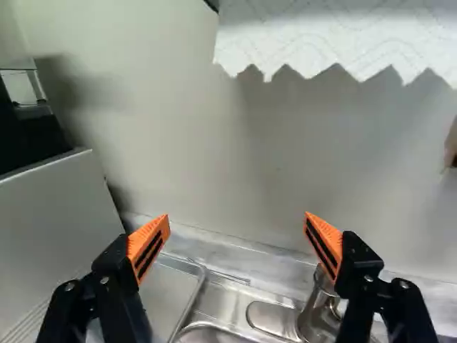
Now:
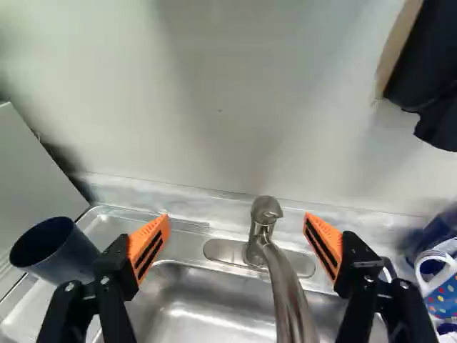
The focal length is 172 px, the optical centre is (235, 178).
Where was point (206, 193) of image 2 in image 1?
[251, 246]
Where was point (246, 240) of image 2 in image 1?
[297, 308]
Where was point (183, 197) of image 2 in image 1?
[226, 248]
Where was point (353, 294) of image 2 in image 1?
on the gripper
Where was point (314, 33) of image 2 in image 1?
[384, 110]
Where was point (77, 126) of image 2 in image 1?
[141, 172]
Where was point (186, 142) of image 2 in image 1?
[240, 194]
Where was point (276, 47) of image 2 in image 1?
[345, 119]
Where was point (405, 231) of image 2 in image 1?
out of view
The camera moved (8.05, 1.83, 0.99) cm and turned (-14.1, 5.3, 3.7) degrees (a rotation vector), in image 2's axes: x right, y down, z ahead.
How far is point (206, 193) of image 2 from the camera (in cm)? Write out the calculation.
Same point in image 1: (251, 246)
Lens distortion: small
With the camera's turn undone = (251, 246) rotated by (14.1, -5.3, -3.7) degrees = (237, 200)
Disparity in x = 237 - 206 = 31 px
Pixels from centre = 237 - 235 = 2 px
Depth = (focal length * move right - pixels from centre * move ahead) / disparity = (172 * 8.05 - 2 * 0.99) / 31 = (1384.6 - 1.98) / 31 = 1382.62 / 31 = 44.6 cm
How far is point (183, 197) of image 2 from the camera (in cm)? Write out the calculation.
Same point in image 1: (226, 248)
Lens distortion: small
With the camera's turn undone = (226, 248) rotated by (14.1, -5.3, -3.7) degrees = (214, 204)
Disparity in x = 214 - 183 = 31 px
Pixels from centre = 214 - 235 = -21 px
Depth = (focal length * move right - pixels from centre * move ahead) / disparity = (172 * 8.05 - (-21) * 0.99) / 31 = (1384.6 - (-20.79)) / 31 = 1405.39 / 31 = 45.3 cm
